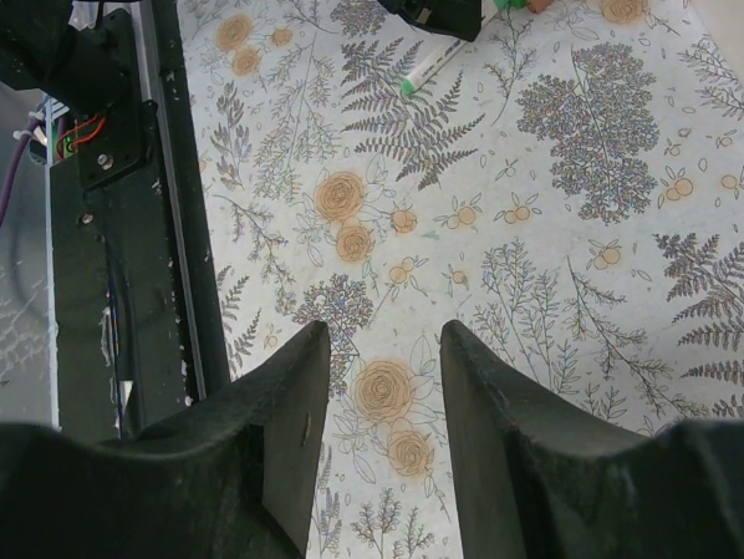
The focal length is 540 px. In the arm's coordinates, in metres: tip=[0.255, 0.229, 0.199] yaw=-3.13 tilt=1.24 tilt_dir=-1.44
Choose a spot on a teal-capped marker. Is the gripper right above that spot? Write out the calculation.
Teal-capped marker: at (497, 1)
Spot straight below the gripper: (494, 400)
Offset right in the image ~ 0.024 m
Offset up in the image ~ 0.292 m
Image right, in the arm's axes = (cos(yaw), sin(yaw)) = (cos(-3.13), sin(-3.13)) = (-1.000, -0.012)
Image up, in the arm's axes = (-sin(yaw), cos(yaw)) = (0.012, -1.000)
Move = offset right * image right + offset up * image up = 0.024 * (-1.000, -0.012) + 0.292 * (0.012, -1.000) = (-0.020, -0.292) m
Target = tip + move = (0.255, 0.229) + (-0.020, -0.292) = (0.235, -0.063) m
Distance to move = sqrt((-0.020)**2 + (-0.292)**2) = 0.293 m
Lined up (within 0.02 m)? 0.293 >= 0.02, so no
